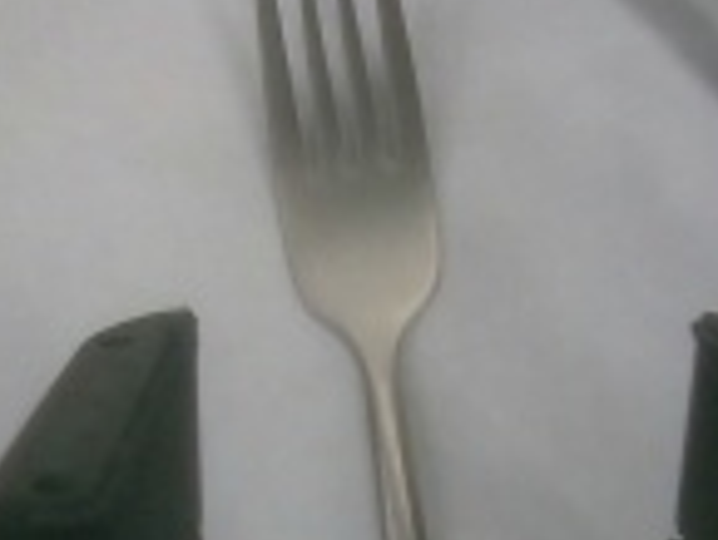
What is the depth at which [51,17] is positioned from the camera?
177 mm

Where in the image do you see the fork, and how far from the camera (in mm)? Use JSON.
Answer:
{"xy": [363, 220], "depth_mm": 169}

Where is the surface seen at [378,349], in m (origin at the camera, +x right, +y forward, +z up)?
(0.003, 0.165, -0.012)

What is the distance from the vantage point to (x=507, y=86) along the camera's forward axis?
17.1 centimetres

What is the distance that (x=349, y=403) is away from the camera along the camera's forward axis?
0.165 m

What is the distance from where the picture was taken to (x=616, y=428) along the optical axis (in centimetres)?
16.2

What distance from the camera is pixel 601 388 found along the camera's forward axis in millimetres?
163

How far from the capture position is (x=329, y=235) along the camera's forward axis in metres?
0.169

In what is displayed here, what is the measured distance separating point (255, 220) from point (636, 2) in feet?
0.227

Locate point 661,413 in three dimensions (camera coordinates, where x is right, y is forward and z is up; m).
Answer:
(0.046, 0.162, -0.022)

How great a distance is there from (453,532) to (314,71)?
0.247 feet

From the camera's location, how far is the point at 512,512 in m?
0.161

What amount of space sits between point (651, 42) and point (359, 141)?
0.048 meters

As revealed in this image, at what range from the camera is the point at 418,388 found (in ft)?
0.540

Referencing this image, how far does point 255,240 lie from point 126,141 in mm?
26
